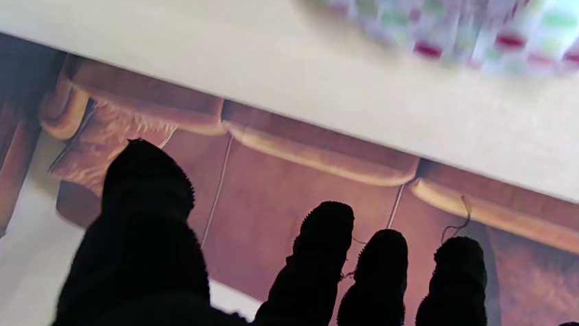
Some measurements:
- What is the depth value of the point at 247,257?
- About 72.4 centimetres.
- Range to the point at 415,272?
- The depth is 58.7 centimetres.
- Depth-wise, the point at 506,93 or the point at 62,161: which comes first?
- The point at 506,93, I think.
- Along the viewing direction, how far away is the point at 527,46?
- It's about 14.0 centimetres away.
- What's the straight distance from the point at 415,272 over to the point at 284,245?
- Around 23.9 centimetres.
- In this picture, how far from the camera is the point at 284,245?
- About 69.3 centimetres from the camera.
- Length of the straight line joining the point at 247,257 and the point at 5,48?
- Best guess: 66.6 centimetres.
